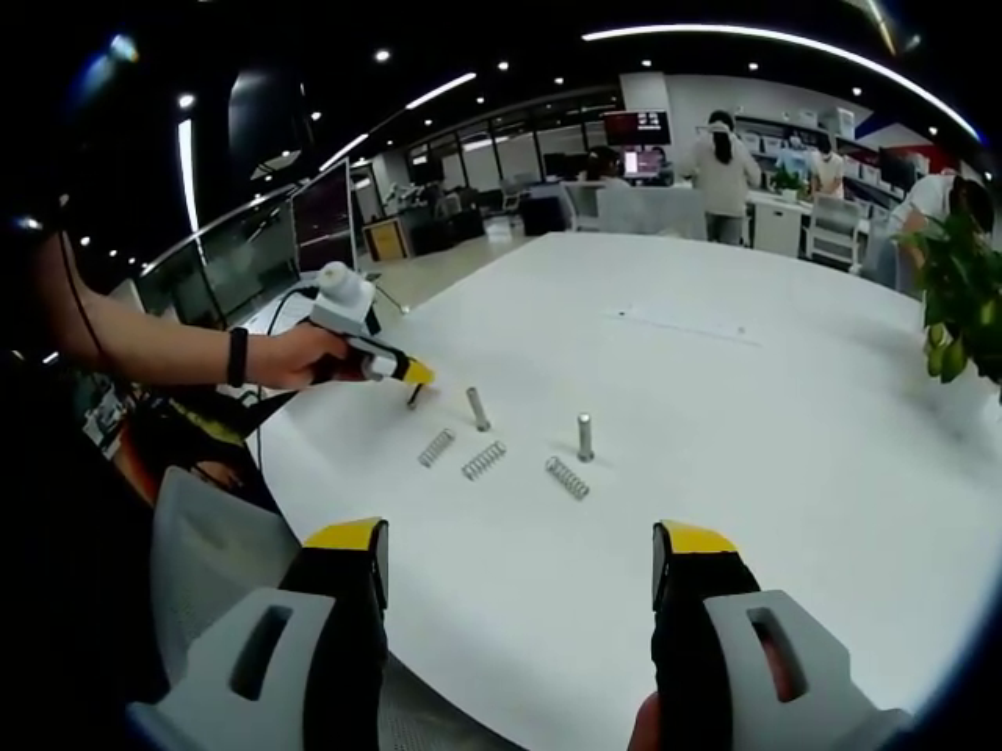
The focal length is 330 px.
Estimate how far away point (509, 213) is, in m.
4.951
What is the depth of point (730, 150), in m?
1.498
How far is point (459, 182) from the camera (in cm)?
549.3
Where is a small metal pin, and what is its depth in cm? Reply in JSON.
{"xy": [472, 391], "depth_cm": 36.6}
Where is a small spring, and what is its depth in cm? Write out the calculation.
Position in the image: (446, 437)
Edge pixels: (421, 464), (451, 431)
Size in pixels = √((451 - 421)² + (464 - 431)²) = 45 px
Real size ≈ 5.5 cm
Distance from the camera = focal length · real size / size in pixels = 330 · 5.5 / 45 = 40.3 cm
